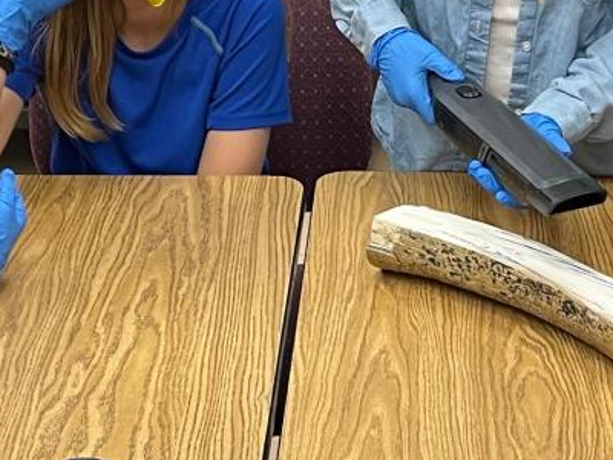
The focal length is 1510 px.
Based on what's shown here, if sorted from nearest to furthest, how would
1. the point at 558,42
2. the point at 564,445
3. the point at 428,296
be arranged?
1. the point at 564,445
2. the point at 428,296
3. the point at 558,42

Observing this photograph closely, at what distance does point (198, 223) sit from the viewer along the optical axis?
1689 mm

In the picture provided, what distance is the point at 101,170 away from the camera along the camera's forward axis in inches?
80.3

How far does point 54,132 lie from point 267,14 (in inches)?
12.9

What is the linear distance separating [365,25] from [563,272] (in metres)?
0.46

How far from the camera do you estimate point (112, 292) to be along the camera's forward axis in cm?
155

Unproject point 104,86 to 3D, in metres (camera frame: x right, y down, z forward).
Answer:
(-0.26, -0.19, 1.96)

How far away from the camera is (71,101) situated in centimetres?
196

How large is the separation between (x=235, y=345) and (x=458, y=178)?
421 millimetres

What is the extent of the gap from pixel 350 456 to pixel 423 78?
529 mm

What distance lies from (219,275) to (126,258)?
0.36 ft

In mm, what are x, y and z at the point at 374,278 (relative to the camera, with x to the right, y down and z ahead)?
(70, 49, 1561)

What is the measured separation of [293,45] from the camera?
2.20 meters

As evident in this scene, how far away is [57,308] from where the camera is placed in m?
1.53

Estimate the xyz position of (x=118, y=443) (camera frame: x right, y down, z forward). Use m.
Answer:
(-0.16, 0.18, 1.31)

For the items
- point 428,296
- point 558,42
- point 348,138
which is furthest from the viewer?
point 348,138

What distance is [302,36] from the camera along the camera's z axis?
2.20 metres

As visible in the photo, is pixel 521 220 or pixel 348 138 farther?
pixel 348 138

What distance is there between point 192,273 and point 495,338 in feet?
1.09

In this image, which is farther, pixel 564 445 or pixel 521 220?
pixel 521 220

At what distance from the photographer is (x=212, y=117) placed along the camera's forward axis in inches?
79.4

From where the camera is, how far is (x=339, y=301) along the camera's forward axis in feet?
4.98
